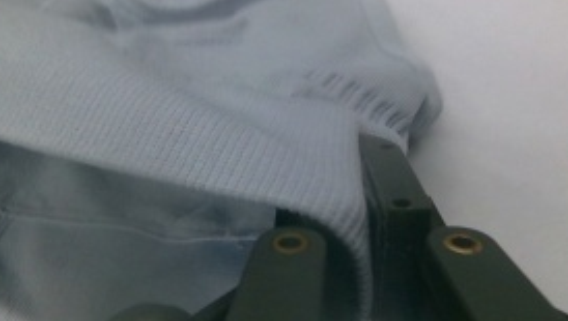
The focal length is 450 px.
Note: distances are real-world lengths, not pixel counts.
From pixel (x=341, y=164) to pixel (x=515, y=284) it is 4.0 cm.
In the comparison between pixel (x=452, y=156) and pixel (x=202, y=295), the closer to the camera is pixel (x=202, y=295).
The Euclidean distance from pixel (x=34, y=67) to pixel (x=452, y=156) measures 15.3 cm.
The z-distance from the camera to pixel (x=137, y=239) is 17.8 cm.
